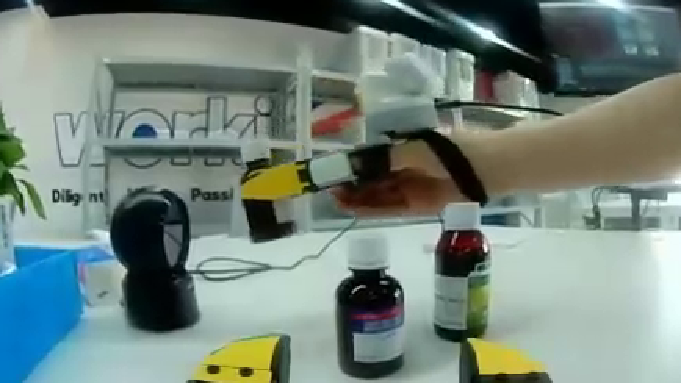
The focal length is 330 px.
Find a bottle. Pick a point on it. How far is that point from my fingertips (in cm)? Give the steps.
Where the fingertips would meet: pixel (356, 335), depth ~ 12.4 cm
Bottle: pixel (370, 296), depth ~ 20.4 cm
Forward = object depth - fingertip depth = 20.4 - 12.4 = 8.0 cm
Right of the fingertips ~ 0.7 cm
Down from the fingertips ~ 0.5 cm
Distance = sqrt(forward**2 + right**2 + down**2) = sqrt(8.0**2 + 0.7**2 + 0.5**2) = 8.0 cm
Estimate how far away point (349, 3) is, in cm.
242.4
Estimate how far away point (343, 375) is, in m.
0.21
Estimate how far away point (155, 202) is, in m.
0.26
